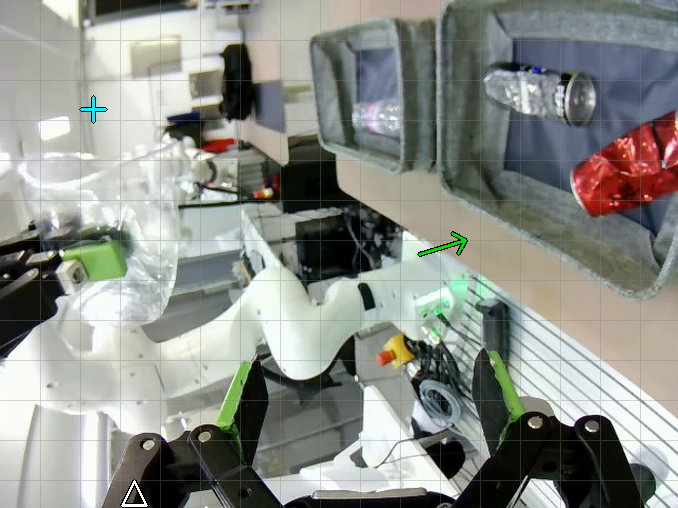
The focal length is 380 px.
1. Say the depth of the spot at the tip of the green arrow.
around 52.6 cm
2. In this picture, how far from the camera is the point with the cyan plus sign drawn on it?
around 373.0 cm
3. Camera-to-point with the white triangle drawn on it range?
around 7.7 cm
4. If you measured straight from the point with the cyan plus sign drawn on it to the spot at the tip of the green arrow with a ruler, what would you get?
around 480.3 cm
